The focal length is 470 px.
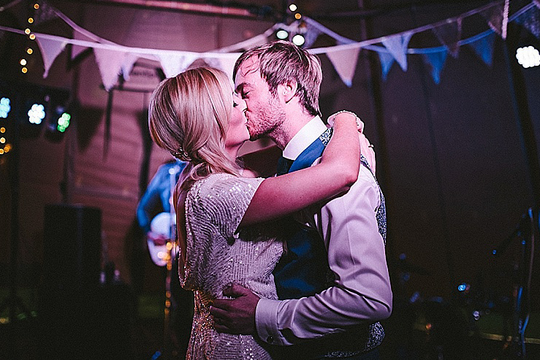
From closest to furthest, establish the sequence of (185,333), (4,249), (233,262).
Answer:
(233,262), (185,333), (4,249)

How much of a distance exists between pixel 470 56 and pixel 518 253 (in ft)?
7.34

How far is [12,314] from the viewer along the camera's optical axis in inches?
137

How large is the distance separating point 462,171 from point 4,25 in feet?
18.0

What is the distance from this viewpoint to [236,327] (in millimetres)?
1219

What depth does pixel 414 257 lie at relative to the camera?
17.8 feet

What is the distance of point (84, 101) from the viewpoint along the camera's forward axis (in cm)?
559

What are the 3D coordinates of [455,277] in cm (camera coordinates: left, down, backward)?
(-208, 110, -525)

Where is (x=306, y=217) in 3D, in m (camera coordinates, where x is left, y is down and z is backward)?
(-0.10, 0.10, -1.25)

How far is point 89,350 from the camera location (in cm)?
382

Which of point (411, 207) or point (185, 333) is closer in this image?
point (185, 333)

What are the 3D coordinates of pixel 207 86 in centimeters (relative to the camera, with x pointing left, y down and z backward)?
(19, -28, -140)

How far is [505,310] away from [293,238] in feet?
11.0

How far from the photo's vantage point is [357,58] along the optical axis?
558 cm

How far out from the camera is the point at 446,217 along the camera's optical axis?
5.36 metres

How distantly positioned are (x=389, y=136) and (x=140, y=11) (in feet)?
11.3

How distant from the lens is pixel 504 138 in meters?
5.13

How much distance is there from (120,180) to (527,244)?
435cm

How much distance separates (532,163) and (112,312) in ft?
14.5

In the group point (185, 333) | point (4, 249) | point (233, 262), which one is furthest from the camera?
point (4, 249)

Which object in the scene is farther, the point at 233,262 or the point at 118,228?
the point at 118,228

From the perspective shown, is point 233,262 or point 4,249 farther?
point 4,249

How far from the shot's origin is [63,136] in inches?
214
